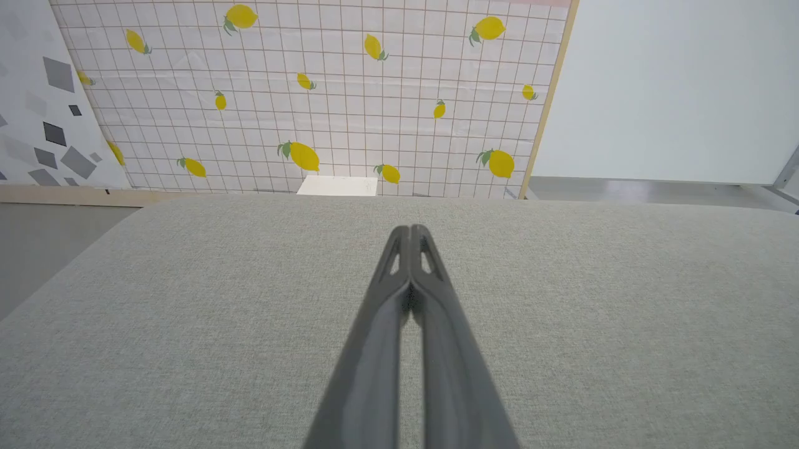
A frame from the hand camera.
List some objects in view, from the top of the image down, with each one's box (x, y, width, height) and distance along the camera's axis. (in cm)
1. lemon print backdrop: [52, 0, 515, 198], 80.7 cm
2. white board: [532, 0, 267, 185], 95.5 cm
3. white board: [297, 175, 81, 21], 89.4 cm

